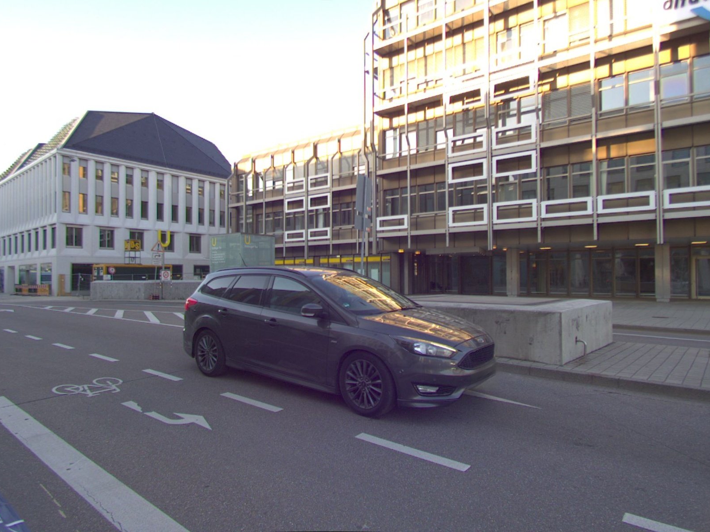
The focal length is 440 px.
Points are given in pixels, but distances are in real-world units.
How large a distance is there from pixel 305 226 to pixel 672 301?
24.0 m

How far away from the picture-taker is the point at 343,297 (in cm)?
635

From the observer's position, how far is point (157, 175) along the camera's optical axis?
46668mm

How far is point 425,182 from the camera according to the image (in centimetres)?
2813

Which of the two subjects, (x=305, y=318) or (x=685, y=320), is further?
(x=685, y=320)

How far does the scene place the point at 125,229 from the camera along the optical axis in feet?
143

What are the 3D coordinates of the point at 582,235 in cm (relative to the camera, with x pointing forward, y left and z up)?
(2322, -1152, 153)

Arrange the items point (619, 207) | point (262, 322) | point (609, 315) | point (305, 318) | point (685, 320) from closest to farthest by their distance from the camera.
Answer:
point (305, 318) → point (262, 322) → point (609, 315) → point (685, 320) → point (619, 207)

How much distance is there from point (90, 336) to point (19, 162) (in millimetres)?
63779

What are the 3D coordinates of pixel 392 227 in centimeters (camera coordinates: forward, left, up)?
(2818, -238, 237)

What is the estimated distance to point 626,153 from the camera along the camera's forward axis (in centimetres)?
2227

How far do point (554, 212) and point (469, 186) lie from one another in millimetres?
6112

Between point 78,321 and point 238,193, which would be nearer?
point 78,321

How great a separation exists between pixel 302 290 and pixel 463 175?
23610 mm

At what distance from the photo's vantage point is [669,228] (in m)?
21.2

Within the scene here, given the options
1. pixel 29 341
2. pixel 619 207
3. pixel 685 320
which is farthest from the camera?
pixel 619 207

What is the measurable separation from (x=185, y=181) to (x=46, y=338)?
4258cm

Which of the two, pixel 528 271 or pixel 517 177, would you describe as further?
pixel 528 271

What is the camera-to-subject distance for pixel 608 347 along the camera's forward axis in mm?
8063

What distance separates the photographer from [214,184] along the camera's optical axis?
51971mm

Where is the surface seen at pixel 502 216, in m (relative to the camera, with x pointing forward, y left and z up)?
(25.44, -8.28, 2.70)

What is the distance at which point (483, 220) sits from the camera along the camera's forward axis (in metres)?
26.0

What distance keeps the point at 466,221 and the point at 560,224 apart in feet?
17.7
